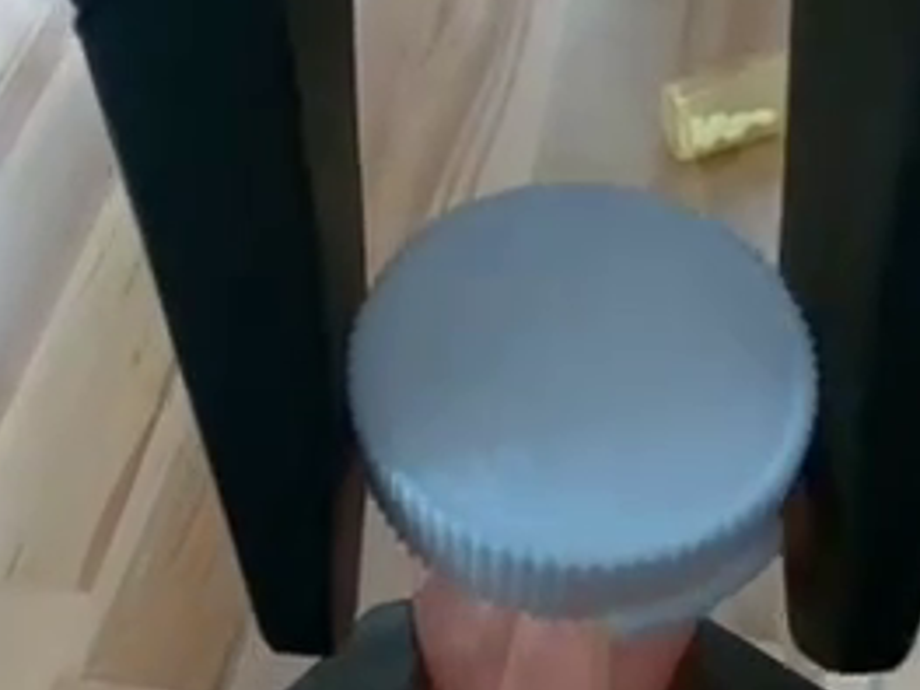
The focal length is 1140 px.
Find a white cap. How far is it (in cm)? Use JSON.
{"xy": [582, 390], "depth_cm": 6.6}
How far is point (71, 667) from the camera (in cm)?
26.6
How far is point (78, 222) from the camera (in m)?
0.35
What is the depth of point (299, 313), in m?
0.07
